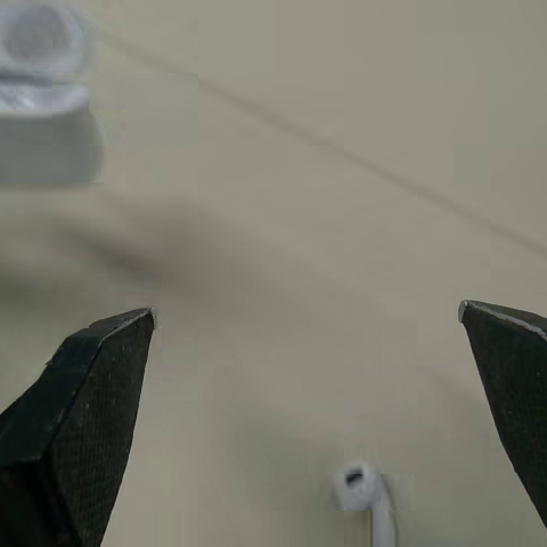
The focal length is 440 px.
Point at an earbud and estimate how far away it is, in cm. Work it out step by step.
Location: (360, 490)
Endpoints: (351, 511), (389, 499)
Apparent size = √((389 - 351)² + (511 - 499)²) = 40 px
True size ≈ 1.3 cm
Distance = focal length × true size / apparent size = 440 × 1.3 / 40 = 14.3 cm
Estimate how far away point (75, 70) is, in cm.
13.1
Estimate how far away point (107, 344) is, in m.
0.075
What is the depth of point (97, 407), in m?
0.069
